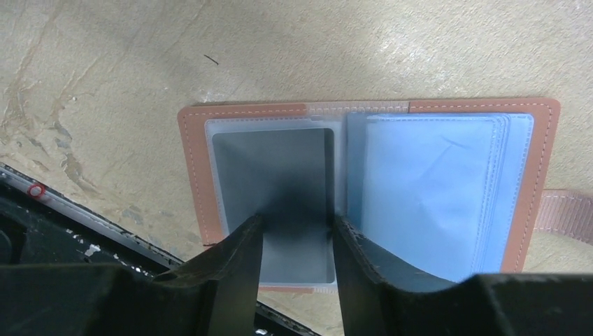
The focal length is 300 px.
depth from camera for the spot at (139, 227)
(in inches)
Maybe 6.7 in.
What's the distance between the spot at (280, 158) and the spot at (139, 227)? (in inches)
My estimate is 3.8 in.
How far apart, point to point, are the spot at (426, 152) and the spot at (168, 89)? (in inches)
About 4.7 in.
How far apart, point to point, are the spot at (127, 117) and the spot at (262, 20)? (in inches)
It comes to 3.2 in.
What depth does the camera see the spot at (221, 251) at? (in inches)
Around 3.7 in.
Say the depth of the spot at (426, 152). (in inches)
Somewhere near 5.1 in.
